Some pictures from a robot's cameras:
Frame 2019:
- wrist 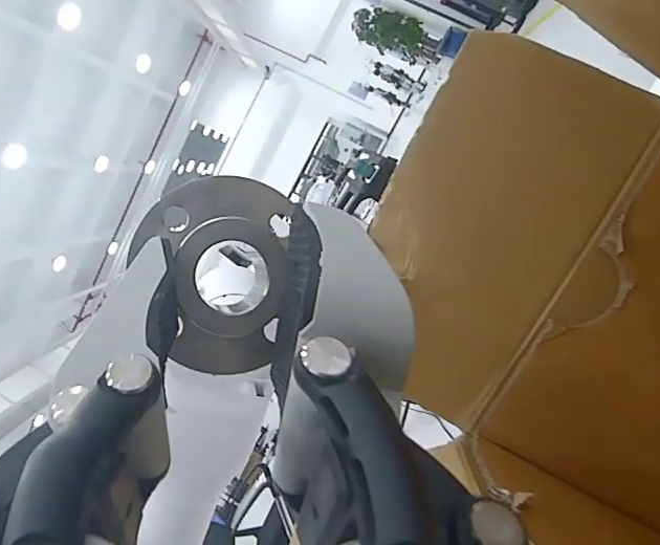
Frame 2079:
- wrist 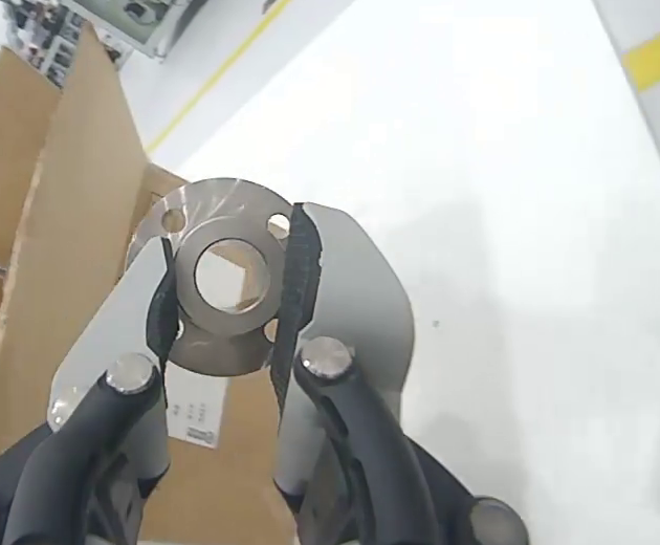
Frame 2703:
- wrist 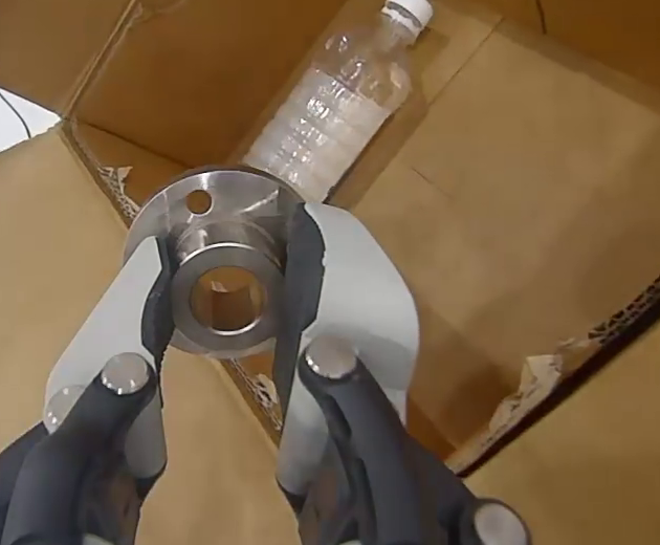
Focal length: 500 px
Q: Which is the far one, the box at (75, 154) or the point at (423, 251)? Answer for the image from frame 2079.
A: The point at (423, 251).
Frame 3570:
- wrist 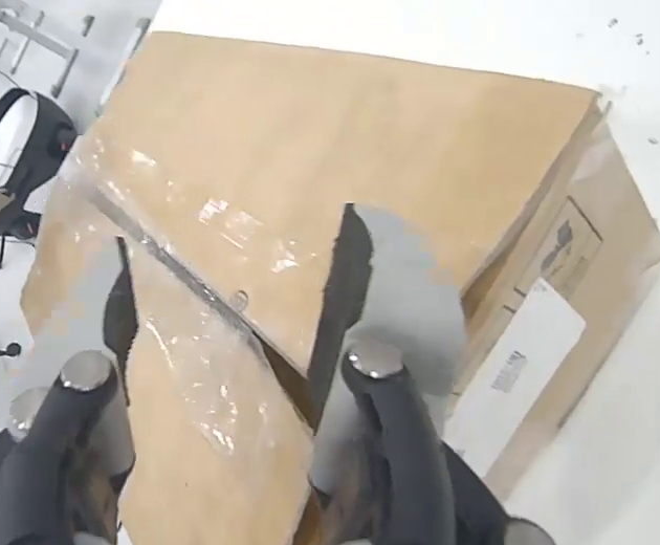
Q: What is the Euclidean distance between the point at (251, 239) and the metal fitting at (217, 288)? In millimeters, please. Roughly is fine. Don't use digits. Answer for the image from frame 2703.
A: Fifteen millimetres.
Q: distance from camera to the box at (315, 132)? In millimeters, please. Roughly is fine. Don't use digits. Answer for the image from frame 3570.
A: Two hundred seven millimetres.
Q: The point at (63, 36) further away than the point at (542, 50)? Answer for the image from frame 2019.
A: Yes.
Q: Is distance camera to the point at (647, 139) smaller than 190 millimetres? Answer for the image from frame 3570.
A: No.
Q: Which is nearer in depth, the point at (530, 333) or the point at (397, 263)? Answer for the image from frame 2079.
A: The point at (530, 333).
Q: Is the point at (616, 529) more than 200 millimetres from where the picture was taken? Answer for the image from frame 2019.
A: Yes.
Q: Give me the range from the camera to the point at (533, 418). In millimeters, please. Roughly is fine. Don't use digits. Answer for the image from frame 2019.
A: Three hundred thirty-two millimetres.
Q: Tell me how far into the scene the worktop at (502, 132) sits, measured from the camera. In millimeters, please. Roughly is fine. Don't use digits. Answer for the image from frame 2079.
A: Three hundred twenty-nine millimetres.
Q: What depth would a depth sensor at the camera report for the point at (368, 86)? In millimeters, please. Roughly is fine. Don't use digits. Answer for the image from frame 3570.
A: One hundred ninety-seven millimetres.
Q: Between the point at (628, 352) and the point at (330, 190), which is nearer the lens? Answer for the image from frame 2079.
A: The point at (628, 352).
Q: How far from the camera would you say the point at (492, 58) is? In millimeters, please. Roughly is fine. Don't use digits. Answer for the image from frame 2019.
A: Three hundred eight millimetres.
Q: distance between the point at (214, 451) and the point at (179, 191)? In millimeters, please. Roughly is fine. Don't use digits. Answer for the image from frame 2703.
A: One hundred seventeen millimetres.
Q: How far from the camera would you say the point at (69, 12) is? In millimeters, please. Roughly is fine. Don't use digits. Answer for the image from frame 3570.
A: Two thousand six hundred twenty-two millimetres.
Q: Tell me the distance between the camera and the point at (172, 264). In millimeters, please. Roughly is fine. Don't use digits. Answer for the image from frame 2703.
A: One hundred thirteen millimetres.
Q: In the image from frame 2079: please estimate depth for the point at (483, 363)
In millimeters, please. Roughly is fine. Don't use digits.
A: Two hundred eighty-four millimetres.
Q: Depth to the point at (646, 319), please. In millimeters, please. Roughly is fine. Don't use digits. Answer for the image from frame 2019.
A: Three hundred sixteen millimetres.
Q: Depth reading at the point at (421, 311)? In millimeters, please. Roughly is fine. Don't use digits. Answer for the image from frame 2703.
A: Three hundred thirty-four millimetres.
